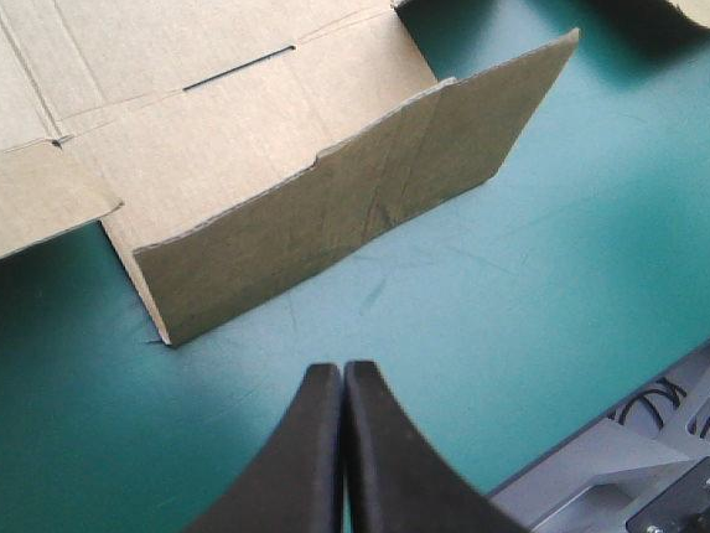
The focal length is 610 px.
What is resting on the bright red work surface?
The surface is green, not red; cardboard is resting on it.

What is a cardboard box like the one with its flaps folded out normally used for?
It is normally used for packing, storing or shipping things.

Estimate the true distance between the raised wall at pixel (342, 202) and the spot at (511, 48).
They're about 16.4 cm apart.

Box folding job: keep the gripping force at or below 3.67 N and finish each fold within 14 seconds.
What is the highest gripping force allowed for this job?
3.67 N

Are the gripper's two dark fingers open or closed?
The gripper is closed, with its two fingers together.

